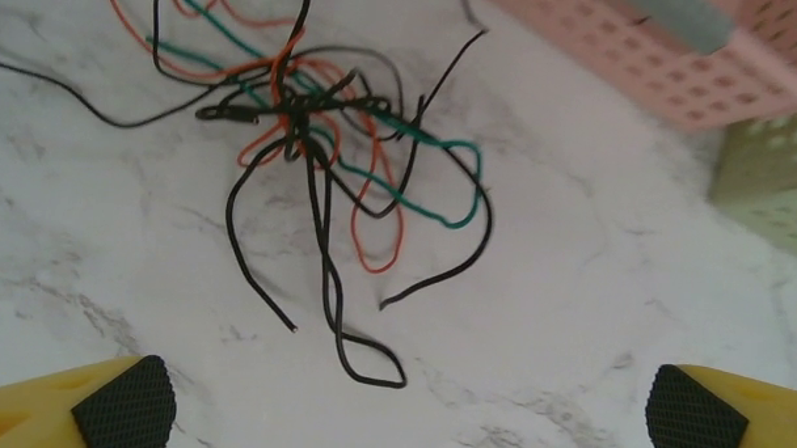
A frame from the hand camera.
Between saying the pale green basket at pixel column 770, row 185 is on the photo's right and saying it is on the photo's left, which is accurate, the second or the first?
the first

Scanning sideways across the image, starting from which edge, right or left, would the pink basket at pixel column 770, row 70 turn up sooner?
right

